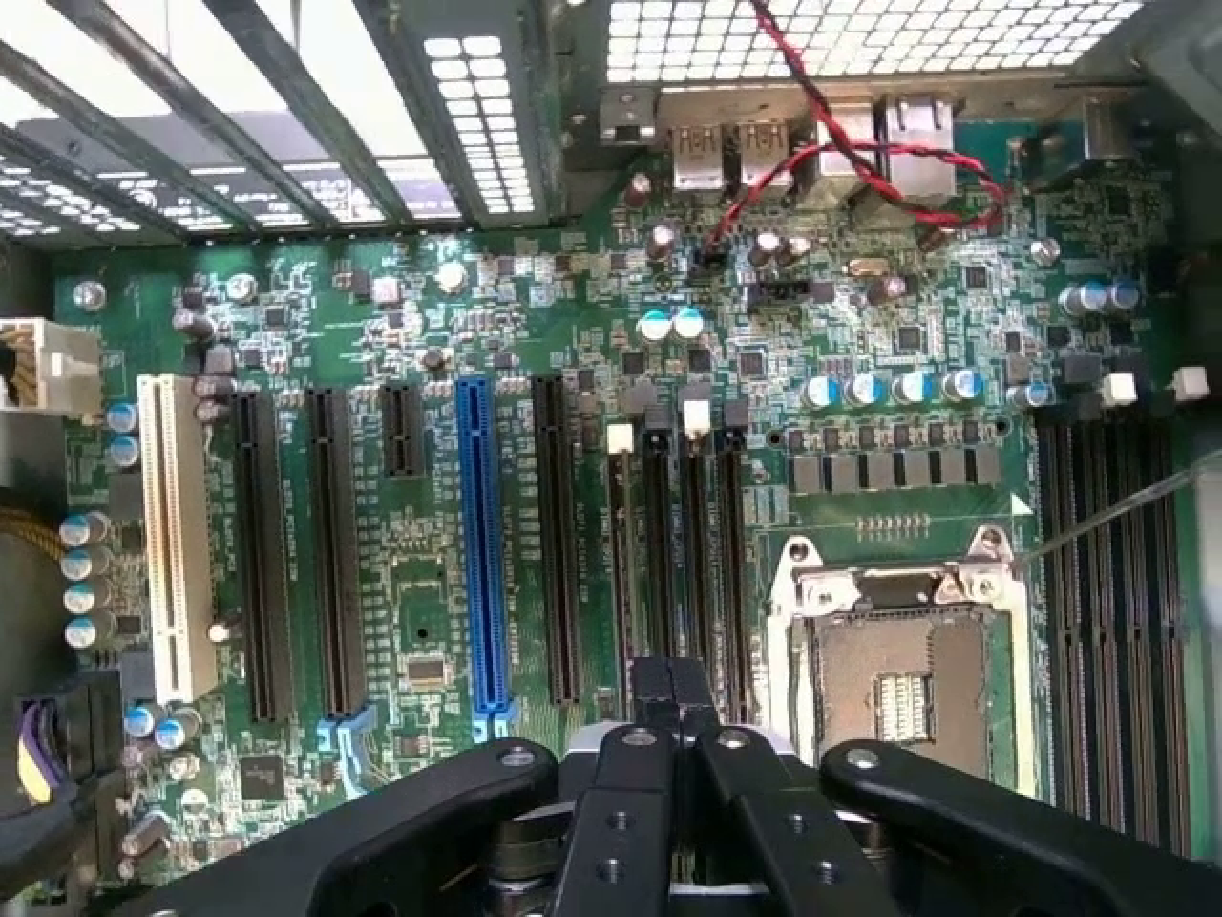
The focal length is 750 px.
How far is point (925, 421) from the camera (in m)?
0.216
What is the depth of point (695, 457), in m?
0.208
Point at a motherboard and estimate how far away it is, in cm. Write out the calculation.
Position in the image: (401, 486)
Edges: (74, 550), (1041, 459)
Size in pixels = √((1041 - 74)² + (550 - 459)²) = 971 px
Actual size ≈ 27.3 cm
Distance = focal length × actual size / size in pixels = 750 × 27.3 / 971 = 21.1 cm
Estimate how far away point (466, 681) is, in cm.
21.3
